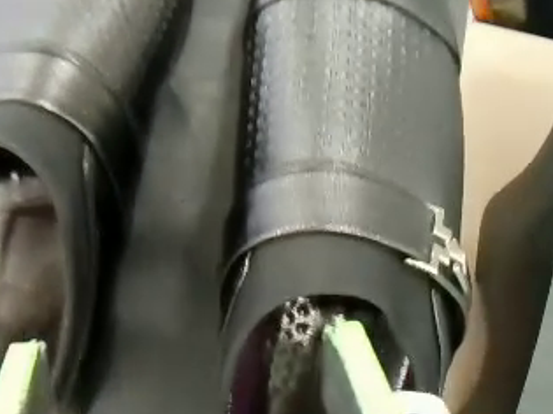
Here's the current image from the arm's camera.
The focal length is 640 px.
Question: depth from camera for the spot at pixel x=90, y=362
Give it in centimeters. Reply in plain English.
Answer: The distance from the camera to the spot at pixel x=90, y=362 is 21.7 centimeters.

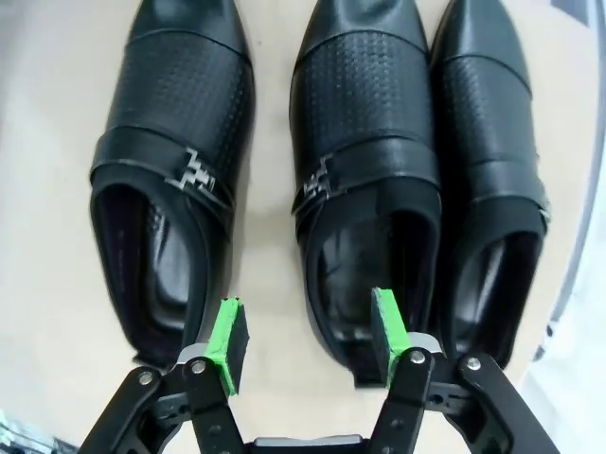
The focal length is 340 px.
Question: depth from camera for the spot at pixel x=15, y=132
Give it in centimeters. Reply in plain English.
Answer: The distance from the camera to the spot at pixel x=15, y=132 is 23.2 centimeters.

